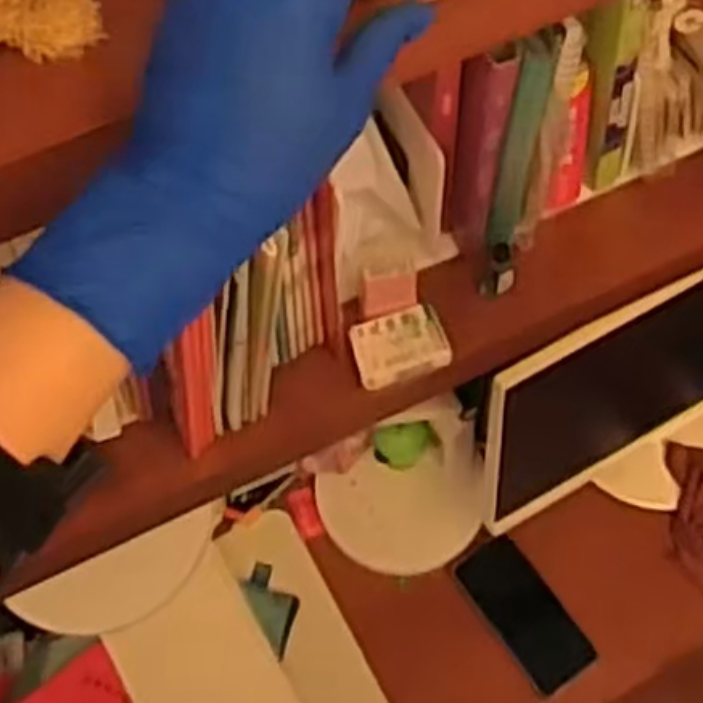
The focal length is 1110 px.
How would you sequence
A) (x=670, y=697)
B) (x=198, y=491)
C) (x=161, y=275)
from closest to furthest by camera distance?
(x=161, y=275) < (x=198, y=491) < (x=670, y=697)

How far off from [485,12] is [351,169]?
241mm

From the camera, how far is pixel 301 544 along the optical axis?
1.185m

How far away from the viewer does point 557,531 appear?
1.174 m

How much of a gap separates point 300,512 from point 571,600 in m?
0.297

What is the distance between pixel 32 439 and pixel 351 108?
0.153 metres

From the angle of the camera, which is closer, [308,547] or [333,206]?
[333,206]

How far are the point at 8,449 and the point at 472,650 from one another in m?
0.874

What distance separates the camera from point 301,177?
14.96 inches

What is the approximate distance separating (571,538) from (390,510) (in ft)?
0.633

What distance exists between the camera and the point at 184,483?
2.397 ft

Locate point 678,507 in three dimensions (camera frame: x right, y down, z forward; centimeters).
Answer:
(34.5, 16.4, 117.6)

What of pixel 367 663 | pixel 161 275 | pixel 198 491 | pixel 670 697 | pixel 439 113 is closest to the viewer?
pixel 161 275

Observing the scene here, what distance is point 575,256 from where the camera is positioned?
81.0 cm

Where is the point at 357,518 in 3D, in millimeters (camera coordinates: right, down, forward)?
(8, 176, 1196)

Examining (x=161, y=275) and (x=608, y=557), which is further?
(x=608, y=557)

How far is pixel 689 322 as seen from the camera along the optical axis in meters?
1.321

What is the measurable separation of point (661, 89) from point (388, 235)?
0.696ft

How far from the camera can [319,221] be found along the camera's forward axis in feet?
2.195

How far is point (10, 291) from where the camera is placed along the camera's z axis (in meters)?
0.360

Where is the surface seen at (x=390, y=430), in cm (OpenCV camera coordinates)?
(4.1, 8.1, 116.9)

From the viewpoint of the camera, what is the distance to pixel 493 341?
2.565 feet

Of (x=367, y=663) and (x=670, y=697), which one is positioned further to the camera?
(x=670, y=697)
